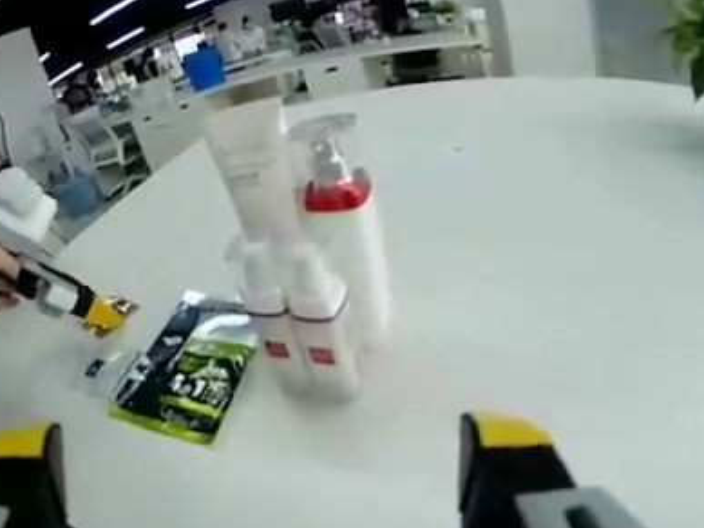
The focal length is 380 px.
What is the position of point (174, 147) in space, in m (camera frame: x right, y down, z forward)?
(-1.349, -0.924, 2.619)

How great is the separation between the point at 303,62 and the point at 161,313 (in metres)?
2.51

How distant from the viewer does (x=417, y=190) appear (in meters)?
0.48

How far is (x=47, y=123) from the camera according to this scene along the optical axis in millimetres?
2879

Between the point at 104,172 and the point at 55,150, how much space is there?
875 millimetres

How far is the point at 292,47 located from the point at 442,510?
180.28 inches

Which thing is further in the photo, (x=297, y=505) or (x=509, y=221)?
(x=509, y=221)

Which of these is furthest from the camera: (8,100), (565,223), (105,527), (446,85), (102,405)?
(8,100)

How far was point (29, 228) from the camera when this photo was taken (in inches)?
9.97

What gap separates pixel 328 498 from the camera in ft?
0.63

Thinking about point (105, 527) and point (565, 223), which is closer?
point (105, 527)

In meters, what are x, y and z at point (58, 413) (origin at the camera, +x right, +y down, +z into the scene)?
(-0.264, 0.147, 0.256)

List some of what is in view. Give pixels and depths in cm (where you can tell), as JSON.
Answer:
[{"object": "red band", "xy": [337, 196]}, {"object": "tall white tube", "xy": [247, 170], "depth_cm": 22.3}]

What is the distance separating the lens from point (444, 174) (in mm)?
503

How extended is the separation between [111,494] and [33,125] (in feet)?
15.04

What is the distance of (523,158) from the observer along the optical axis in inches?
19.88

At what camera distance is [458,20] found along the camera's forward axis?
3.89 m

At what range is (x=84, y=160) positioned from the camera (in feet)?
9.35
